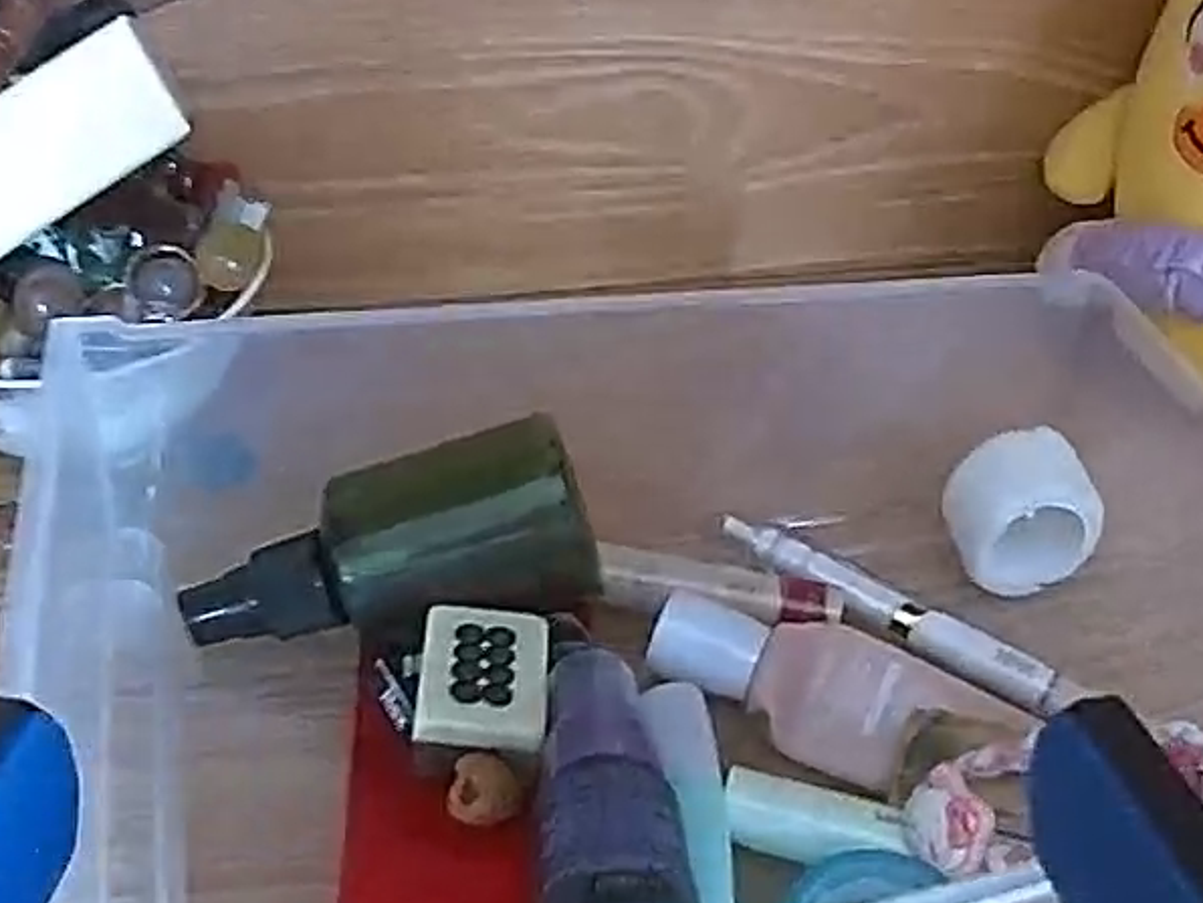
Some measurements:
**Question:** If I put my fingers on the left side of the white cap at pixel (1026, 510), from the camera's view, are they between the white cap at pixel (1026, 510) and the mahjong tile at pixel (487, 675)?
**Answer:** yes

**Question:** From which side of the photo should a sideways-moving cover start so that the purple tube stays visible longer than the white cap at pixel (1026, 510), right or left?
**Answer:** right

